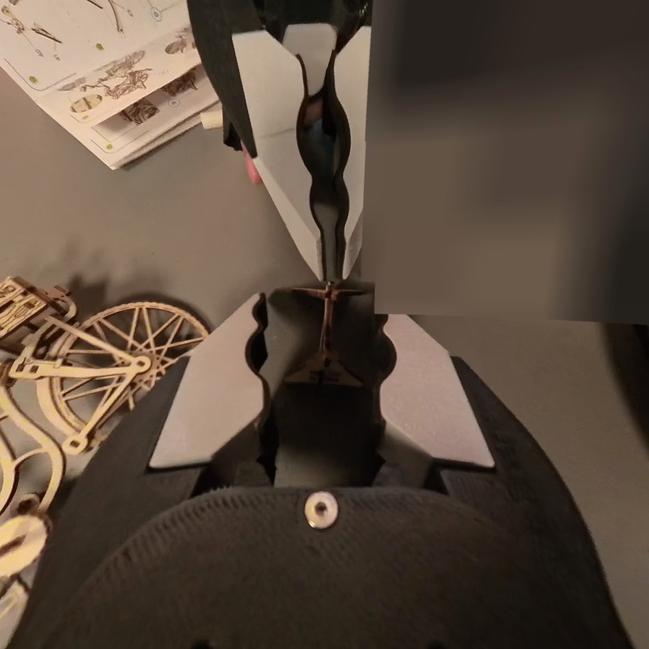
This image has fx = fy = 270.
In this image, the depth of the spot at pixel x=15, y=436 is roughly 5.0 in.
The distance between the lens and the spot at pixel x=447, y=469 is 2.4 in.
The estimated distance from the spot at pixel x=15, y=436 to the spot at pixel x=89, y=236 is 4.4 in.
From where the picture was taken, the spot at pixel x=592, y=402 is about 5.9 in away.
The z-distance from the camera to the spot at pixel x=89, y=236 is 6.4 in.
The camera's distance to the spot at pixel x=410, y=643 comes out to 1.5 in.
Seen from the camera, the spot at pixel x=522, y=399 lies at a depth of 5.8 in.
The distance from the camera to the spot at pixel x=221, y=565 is 1.7 in.
